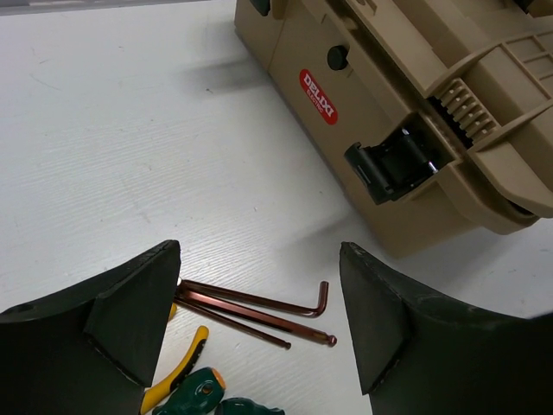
Q: Which side edge of the image, left or right, would the tan ribbed plastic case at (380, 78) reach if pushed sideways along the longest route out?
a: right
b: left
A: b
Q: Bucketing x into two bins where bin 0 is the left half, which does the part of the tan ribbed plastic case at (380, 78) fall in, column 0 or column 1?
a: column 0
b: column 1
A: b
